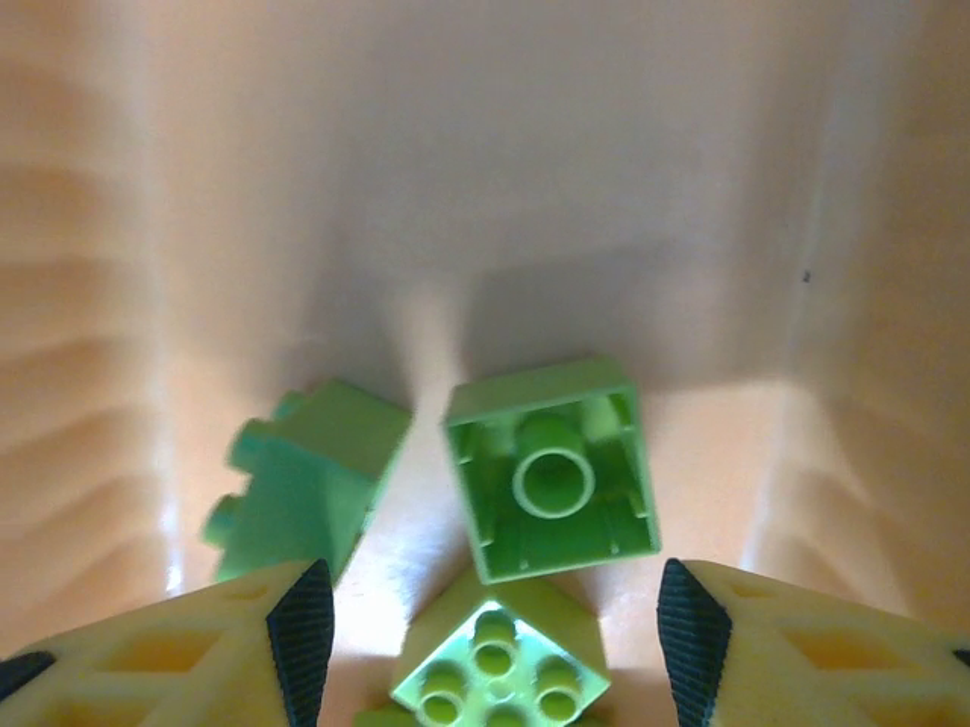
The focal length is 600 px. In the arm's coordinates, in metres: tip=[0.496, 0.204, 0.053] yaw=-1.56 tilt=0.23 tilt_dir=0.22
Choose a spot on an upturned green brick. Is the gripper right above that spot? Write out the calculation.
Upturned green brick: pixel (553, 485)
Going straight down, the gripper lands at: (498, 551)
Error right in the picture ≈ 0.010 m
Error up in the picture ≈ 0.011 m
Picture right, in the arm's axes = (cos(yaw), sin(yaw)) = (cos(-1.56), sin(-1.56)) = (0.011, -1.000)
Picture up, in the arm's axes = (-sin(yaw), cos(yaw)) = (1.000, 0.011)
Move = error right * picture right + error up * picture up = 0.010 * (0.011, -1.000) + 0.011 * (1.000, 0.011) = (0.011, -0.010) m
New position = tip + move = (0.496, 0.204) + (0.011, -0.010) = (0.507, 0.194) m
Length of the move = sqrt(0.011^2 + (-0.010)^2) = 0.015 m
Lined up (within 0.02 m)? 0.015 < 0.02, so yes
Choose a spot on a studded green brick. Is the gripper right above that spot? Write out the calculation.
Studded green brick: pixel (493, 667)
Going straight down, the gripper lands at: (498, 551)
Error right in the picture ≈ -0.001 m
Error up in the picture ≈ -0.027 m
Picture right, in the arm's axes = (cos(yaw), sin(yaw)) = (cos(-1.56), sin(-1.56)) = (0.011, -1.000)
Picture up, in the arm's axes = (-sin(yaw), cos(yaw)) = (1.000, 0.011)
Move = error right * picture right + error up * picture up = -0.001 * (0.011, -1.000) + (-0.027) * (1.000, 0.011) = (-0.027, 0.001) m
New position = tip + move = (0.496, 0.204) + (-0.027, 0.001) = (0.469, 0.205) m
Length of the move = sqrt((-0.027)^2 + 0.001^2) = 0.027 m
Lined up (within 0.02 m)? 0.027 >= 0.02, so no
